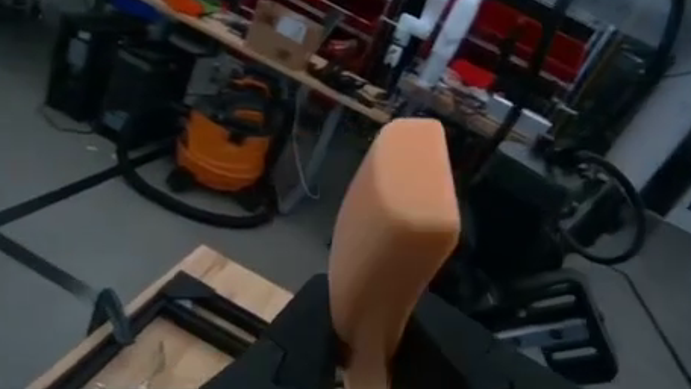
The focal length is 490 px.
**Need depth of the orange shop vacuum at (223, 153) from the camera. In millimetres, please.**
2587 millimetres

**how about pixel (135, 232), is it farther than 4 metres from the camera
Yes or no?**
no

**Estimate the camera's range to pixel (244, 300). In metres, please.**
0.728 metres

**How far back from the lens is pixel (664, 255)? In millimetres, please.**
5424 millimetres

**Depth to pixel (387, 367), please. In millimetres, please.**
87 millimetres

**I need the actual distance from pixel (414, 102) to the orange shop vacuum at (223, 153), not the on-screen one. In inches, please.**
40.2 inches

